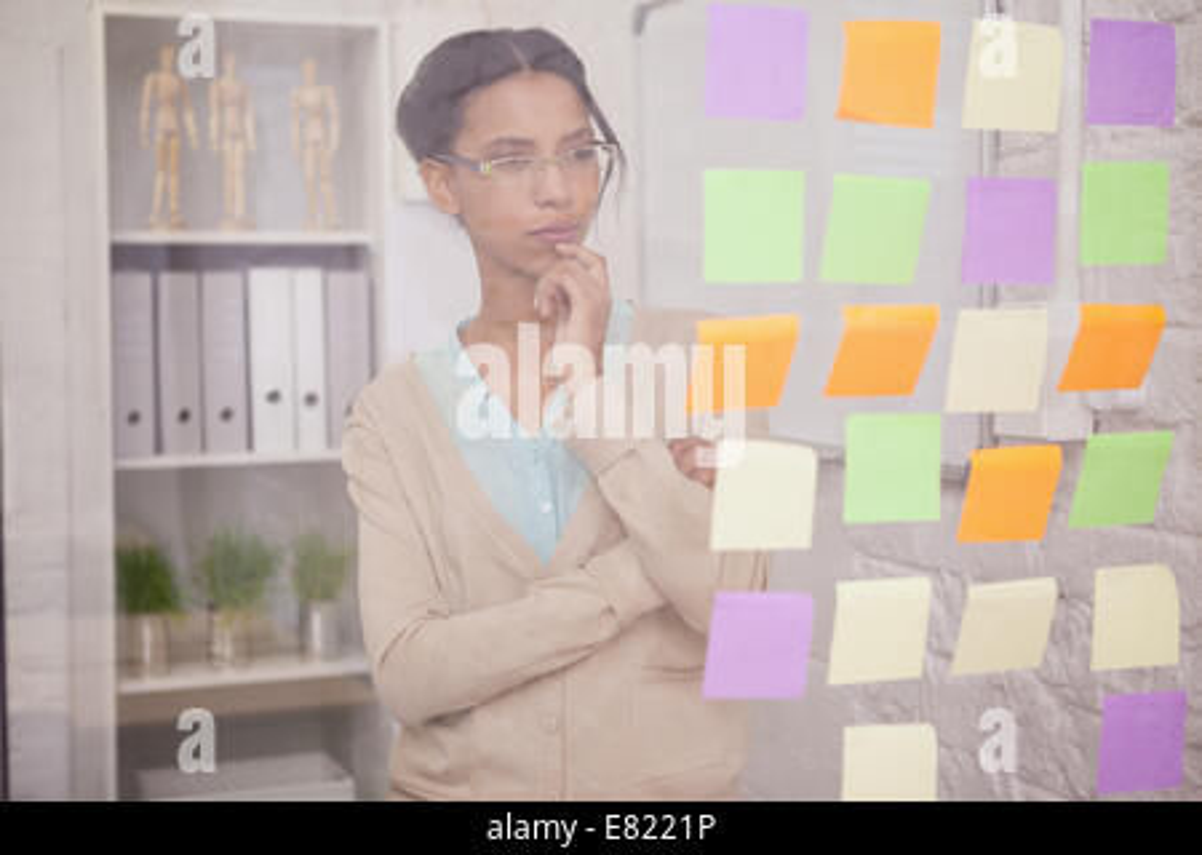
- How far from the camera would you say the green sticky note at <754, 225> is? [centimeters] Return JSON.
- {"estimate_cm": 140.8}
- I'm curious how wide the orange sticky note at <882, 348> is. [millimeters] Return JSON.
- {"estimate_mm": 76}
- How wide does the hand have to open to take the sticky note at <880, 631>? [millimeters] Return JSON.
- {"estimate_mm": 74}
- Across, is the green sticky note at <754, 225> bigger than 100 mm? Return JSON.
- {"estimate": false}
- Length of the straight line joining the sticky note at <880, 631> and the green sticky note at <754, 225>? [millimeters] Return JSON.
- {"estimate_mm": 307}
